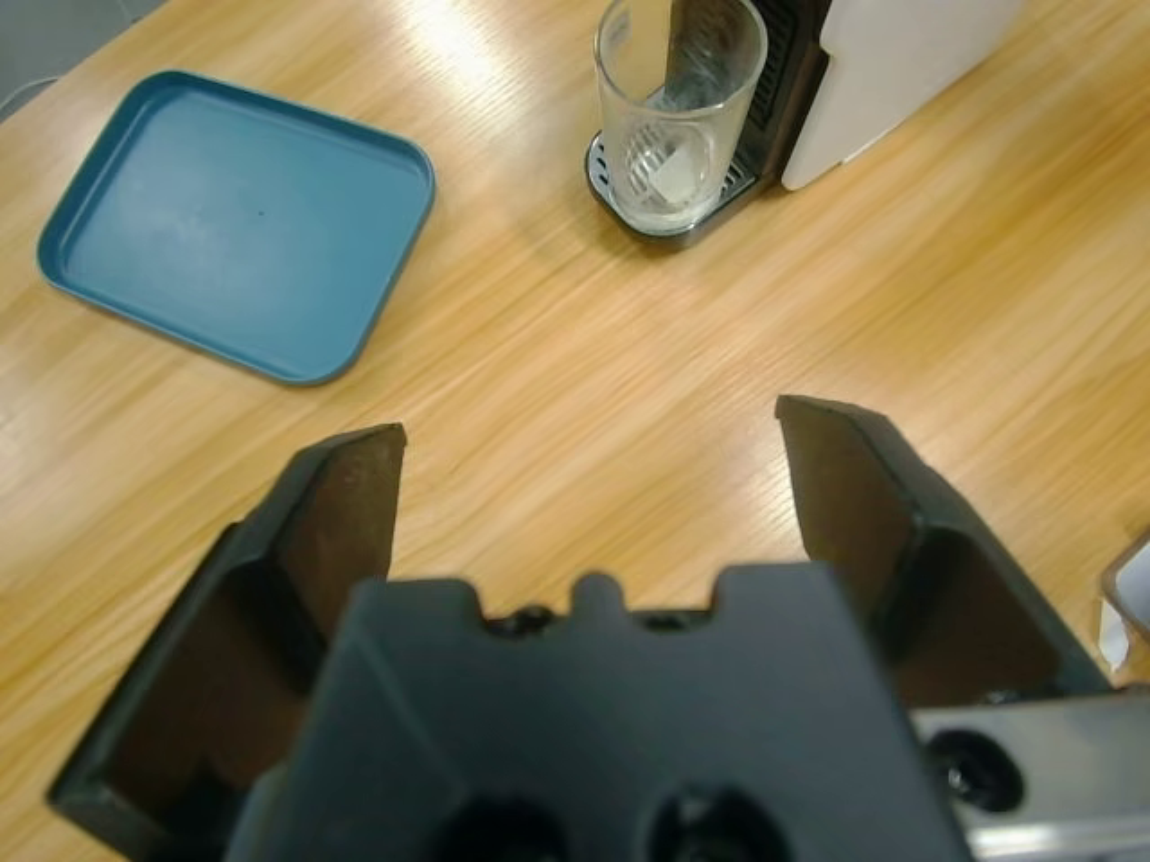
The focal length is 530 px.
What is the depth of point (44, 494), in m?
0.318
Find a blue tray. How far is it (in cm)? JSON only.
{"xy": [245, 223], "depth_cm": 34.0}
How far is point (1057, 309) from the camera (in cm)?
30.4
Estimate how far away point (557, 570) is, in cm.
29.6
